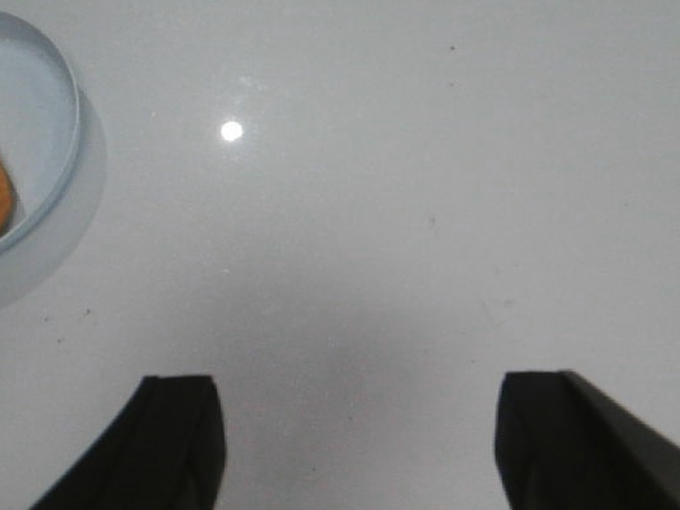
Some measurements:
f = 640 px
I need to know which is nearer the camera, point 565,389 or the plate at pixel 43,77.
point 565,389
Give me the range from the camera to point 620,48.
0.395 m
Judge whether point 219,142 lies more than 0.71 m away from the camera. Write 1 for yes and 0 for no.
0
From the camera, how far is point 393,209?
0.367 m
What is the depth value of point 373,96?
0.393 m
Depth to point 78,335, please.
0.351 m
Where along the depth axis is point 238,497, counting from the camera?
0.319 m
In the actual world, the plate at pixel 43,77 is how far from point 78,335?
0.174 m
